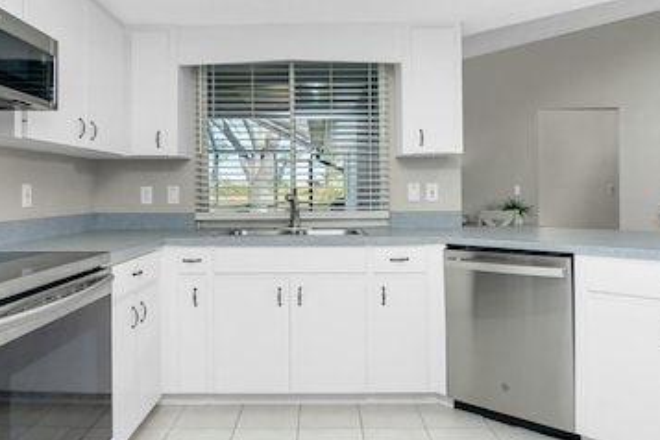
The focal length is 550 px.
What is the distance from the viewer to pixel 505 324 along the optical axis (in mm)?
2665

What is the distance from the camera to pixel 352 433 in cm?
261

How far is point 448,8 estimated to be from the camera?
2.95 metres

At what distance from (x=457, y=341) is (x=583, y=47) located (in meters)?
5.22

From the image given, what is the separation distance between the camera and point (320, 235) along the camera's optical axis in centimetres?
297

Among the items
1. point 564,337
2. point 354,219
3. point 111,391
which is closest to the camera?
point 111,391

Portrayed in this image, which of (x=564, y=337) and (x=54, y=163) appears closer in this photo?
(x=564, y=337)

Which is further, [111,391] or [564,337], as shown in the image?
[564,337]

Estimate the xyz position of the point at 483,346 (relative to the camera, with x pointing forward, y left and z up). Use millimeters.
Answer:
(2756, -748, -616)

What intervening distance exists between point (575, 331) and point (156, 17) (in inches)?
104

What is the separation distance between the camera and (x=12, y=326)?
53.1 inches

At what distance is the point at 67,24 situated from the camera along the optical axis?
241cm

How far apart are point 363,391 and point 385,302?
1.55 feet

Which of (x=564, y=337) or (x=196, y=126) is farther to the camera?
(x=196, y=126)

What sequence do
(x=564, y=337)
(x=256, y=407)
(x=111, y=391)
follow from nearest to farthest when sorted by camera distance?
(x=111, y=391), (x=564, y=337), (x=256, y=407)

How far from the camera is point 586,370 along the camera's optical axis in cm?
242

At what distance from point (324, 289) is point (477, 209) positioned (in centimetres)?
430

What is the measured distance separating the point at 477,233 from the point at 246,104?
1.65 meters

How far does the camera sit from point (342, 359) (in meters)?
2.89

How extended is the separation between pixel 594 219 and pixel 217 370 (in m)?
5.46

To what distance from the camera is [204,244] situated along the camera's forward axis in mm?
2851

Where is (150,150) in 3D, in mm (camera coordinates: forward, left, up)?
(3207, 1053, 409)

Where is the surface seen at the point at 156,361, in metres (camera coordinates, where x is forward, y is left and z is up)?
(2.75, 0.86, -0.70)
